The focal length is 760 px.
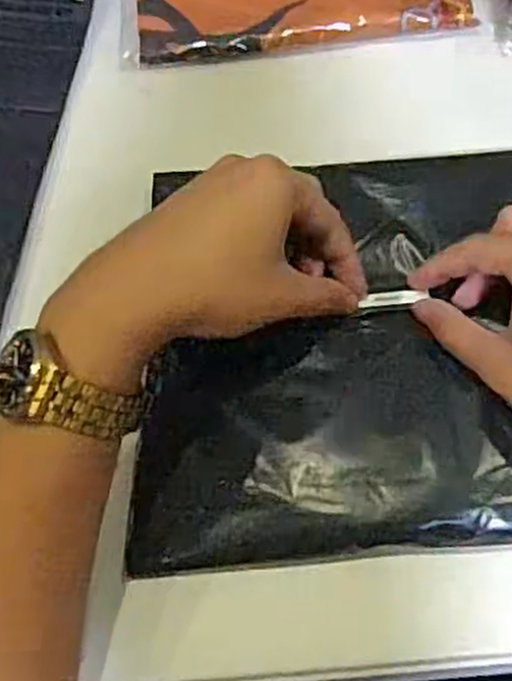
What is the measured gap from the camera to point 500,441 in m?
0.373

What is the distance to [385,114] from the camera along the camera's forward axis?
505 millimetres

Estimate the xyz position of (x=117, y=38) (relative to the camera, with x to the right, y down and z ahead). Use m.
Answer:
(-0.098, -0.213, 0.514)

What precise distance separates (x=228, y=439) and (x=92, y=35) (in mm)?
309

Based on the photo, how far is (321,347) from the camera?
1.349ft

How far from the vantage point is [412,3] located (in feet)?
1.595

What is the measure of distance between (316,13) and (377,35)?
4.5 cm

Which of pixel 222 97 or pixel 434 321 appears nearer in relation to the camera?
pixel 434 321

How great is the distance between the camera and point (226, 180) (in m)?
0.350

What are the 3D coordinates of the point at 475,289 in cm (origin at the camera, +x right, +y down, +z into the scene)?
(11.6, -2.7, 39.2)

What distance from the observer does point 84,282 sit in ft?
1.096

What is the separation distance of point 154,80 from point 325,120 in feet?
0.391

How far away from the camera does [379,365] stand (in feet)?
1.323

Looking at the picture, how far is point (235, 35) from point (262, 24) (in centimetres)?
2.0

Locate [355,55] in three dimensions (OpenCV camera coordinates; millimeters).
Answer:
(68, -196, 492)

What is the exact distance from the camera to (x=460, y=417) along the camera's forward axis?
0.383 meters

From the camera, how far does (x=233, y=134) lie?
1.639 ft

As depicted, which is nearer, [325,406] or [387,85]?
[325,406]
